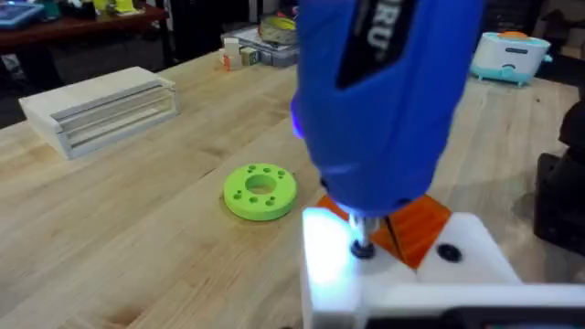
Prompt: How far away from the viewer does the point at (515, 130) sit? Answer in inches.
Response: about 22.9 inches

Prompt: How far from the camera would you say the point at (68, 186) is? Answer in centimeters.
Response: about 40.7 centimeters

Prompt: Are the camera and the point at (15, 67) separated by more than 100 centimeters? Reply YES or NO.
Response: YES

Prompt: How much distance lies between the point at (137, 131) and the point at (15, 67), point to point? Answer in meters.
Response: about 2.812 meters

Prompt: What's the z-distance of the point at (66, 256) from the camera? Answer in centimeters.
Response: about 32.9 centimeters

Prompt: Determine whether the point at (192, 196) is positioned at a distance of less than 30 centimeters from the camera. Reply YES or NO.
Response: NO

